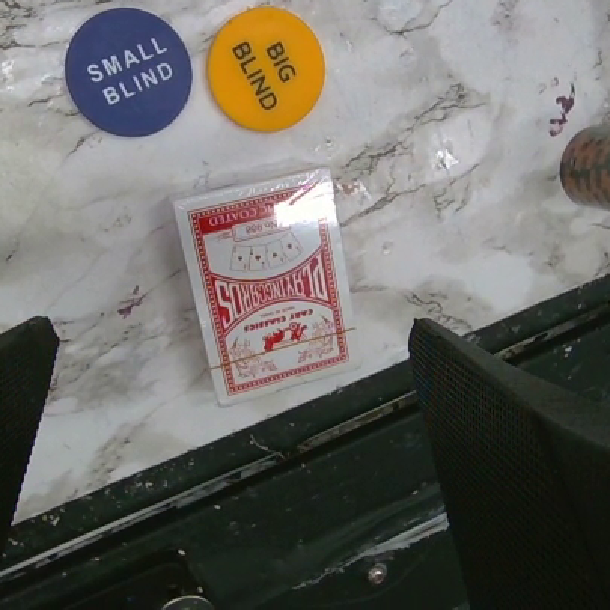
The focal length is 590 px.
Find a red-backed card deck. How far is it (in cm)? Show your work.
Position in the image: (264, 282)
Edge pixels: (250, 184), (294, 384)
Size in the image = √((294 − 250)² + (384 − 184)²) = 205 px
Real size ≈ 8.8 cm
Depth = focal length × real size ÷ size in the image = 590 × 8.8 ÷ 205 = 25.3 cm
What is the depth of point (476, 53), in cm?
26.2
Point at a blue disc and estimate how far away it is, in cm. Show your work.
Position in the image: (128, 71)
Edge pixels: (128, 8), (128, 136)
Size in the image = 136 − 8 = 128 px
Real size ≈ 4.8 cm
Depth = focal length × real size ÷ size in the image = 590 × 4.8 ÷ 128 = 22.1 cm
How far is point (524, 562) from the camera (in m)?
0.088
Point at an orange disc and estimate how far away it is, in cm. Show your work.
Position in the image: (267, 68)
Edge pixels: (265, 6), (265, 130)
Size in the image = 130 − 6 = 124 px
Real size ≈ 4.8 cm
Depth = focal length × real size ÷ size in the image = 590 × 4.8 ÷ 124 = 22.8 cm
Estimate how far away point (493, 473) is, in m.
0.100
